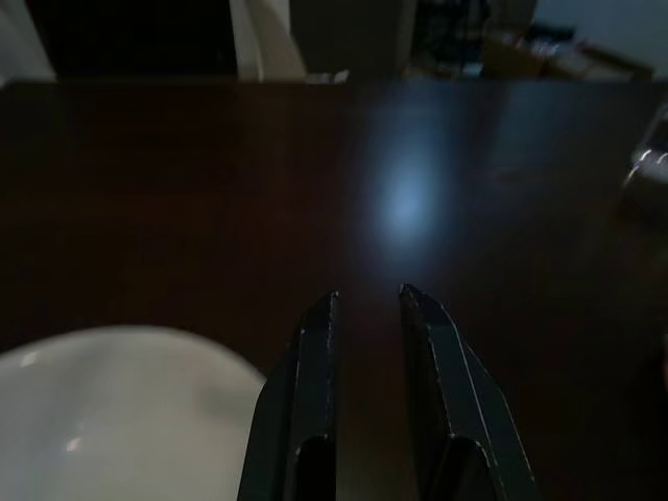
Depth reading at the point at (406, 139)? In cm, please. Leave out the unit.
42.8
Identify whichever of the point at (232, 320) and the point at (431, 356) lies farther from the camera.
point at (232, 320)
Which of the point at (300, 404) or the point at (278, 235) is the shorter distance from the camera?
point at (300, 404)
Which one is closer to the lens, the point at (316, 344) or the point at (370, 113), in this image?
point at (316, 344)
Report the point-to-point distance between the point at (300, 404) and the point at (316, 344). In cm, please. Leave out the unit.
1.4
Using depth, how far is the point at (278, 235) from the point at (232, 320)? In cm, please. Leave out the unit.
8.1
